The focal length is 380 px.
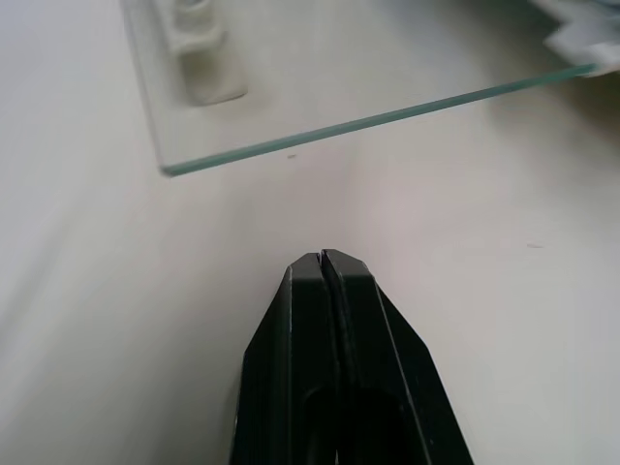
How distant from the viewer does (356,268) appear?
3.09 inches

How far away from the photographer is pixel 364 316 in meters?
0.07

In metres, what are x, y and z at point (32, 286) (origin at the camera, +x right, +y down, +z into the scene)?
(-0.077, 0.015, 0.107)

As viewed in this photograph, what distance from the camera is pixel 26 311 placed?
103 mm

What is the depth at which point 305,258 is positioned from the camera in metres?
0.09

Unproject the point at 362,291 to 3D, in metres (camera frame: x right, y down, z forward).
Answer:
(0.011, 0.011, 0.072)

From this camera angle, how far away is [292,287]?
0.240 feet

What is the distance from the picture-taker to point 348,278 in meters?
0.07

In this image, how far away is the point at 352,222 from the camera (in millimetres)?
113

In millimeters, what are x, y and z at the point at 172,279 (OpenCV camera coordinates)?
(-36, 13, 105)

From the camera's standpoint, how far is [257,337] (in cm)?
6.9

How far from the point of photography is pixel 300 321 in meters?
0.07
